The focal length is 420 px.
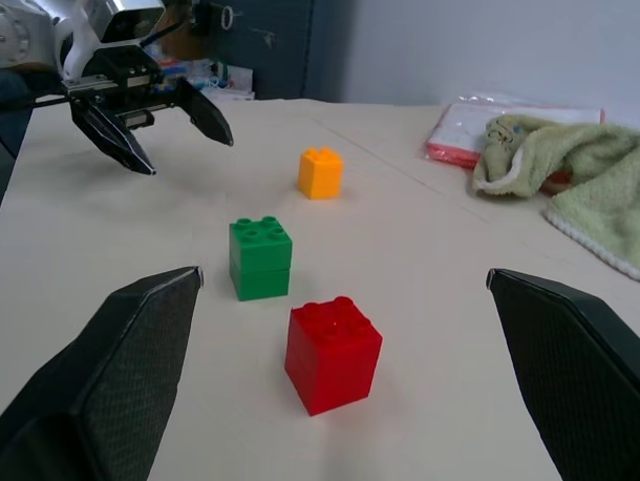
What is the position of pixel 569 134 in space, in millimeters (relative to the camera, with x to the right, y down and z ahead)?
(285, -121, 470)

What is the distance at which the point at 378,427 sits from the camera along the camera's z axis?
18.6cm

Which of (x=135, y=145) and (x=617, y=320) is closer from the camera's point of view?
(x=617, y=320)

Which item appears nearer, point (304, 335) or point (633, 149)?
point (304, 335)

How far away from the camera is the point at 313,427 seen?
181mm

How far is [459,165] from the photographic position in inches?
21.87

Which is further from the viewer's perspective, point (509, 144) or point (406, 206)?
point (509, 144)

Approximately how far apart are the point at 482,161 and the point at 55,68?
0.451 metres

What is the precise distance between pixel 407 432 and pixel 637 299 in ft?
0.796

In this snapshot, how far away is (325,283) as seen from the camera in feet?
0.914

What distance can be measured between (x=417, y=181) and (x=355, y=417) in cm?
34.1

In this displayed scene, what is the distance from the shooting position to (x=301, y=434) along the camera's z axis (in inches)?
7.00

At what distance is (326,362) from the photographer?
170 millimetres

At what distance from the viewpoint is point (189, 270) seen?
0.305 ft

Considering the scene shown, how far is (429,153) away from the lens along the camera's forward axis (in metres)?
0.566

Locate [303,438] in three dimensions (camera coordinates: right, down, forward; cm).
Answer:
(-0.7, 8.5, 17.7)

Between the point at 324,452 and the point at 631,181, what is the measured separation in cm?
45.8
